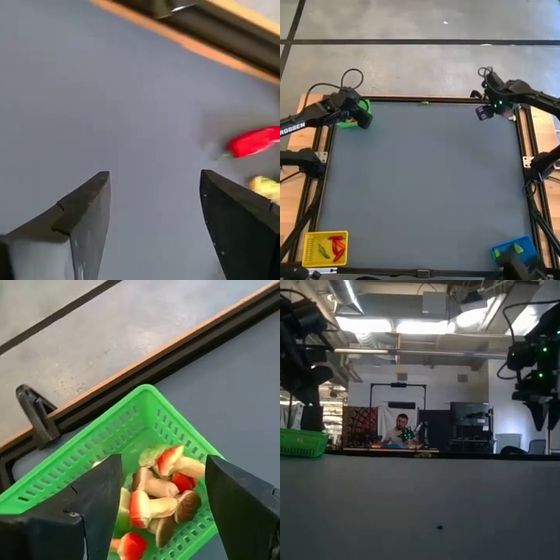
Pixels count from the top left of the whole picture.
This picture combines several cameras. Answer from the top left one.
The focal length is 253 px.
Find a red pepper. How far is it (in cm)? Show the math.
Pixel: (258, 140)
Endpoints: (254, 128), (261, 151)
Size in the image = sqrt((261 - 254)^2 + (151 - 128)^2) = 24 px
Actual size: about 1.7 cm
Distance = focal length * actual size / size in the image = 253 * 1.7 / 24 = 17.9 cm
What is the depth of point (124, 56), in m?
0.178
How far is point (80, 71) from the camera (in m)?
0.177
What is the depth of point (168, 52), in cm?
18.0
